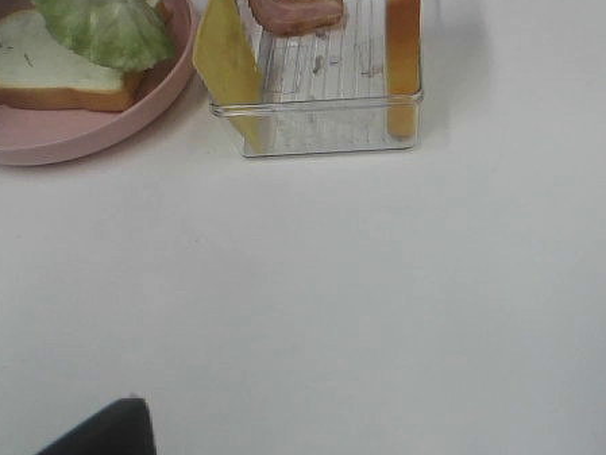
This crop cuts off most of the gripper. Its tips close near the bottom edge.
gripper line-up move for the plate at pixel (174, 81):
6 inches left / 1 inch up
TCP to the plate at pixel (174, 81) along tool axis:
15 inches
